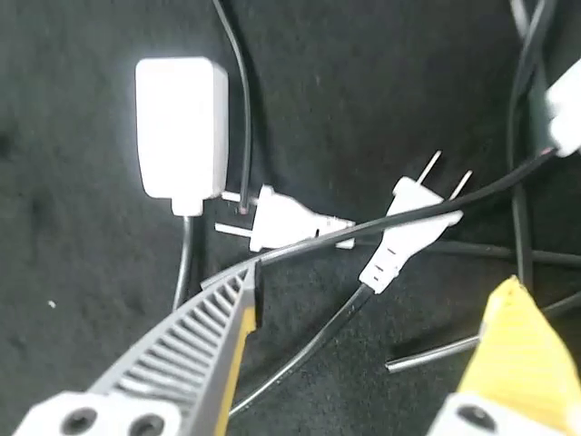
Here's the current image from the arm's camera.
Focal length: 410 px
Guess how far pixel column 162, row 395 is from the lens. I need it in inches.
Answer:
3.1 in
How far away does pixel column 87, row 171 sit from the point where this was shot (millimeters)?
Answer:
177 mm
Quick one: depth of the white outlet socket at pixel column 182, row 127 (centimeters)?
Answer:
14.8 cm
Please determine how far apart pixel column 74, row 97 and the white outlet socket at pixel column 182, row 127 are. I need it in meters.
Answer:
0.061 m
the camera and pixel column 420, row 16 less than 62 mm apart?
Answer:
No
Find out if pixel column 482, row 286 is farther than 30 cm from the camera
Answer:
No
